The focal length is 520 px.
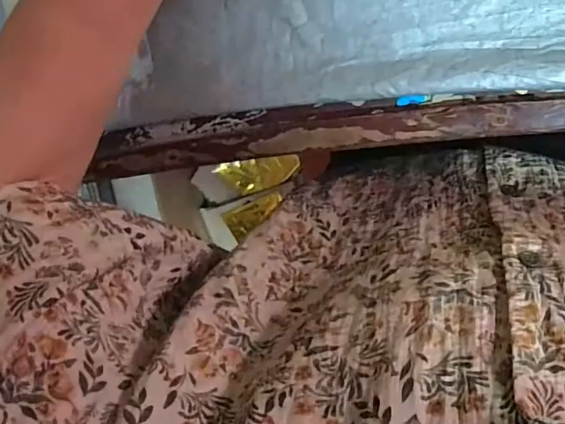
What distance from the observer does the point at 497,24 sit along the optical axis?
284 mm

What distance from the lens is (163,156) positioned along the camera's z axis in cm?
37.1

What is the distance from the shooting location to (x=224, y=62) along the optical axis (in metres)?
0.345

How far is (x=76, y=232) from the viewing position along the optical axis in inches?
8.99

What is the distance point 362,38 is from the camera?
1.027ft

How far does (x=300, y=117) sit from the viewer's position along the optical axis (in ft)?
1.126

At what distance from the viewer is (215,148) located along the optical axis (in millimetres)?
355

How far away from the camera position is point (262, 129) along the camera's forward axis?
35.5cm
